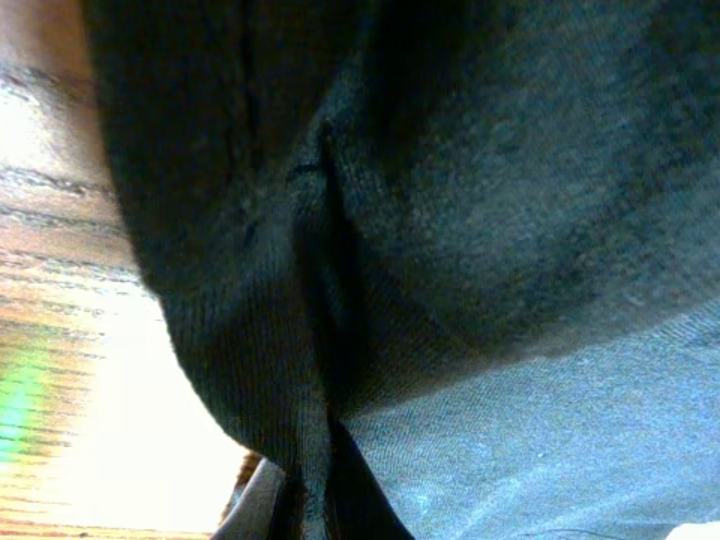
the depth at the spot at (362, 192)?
6.1 cm
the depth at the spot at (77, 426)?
9.2 cm
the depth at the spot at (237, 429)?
7.9 cm
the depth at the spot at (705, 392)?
11.1 cm
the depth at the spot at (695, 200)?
6.9 cm
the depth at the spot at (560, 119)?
5.8 cm
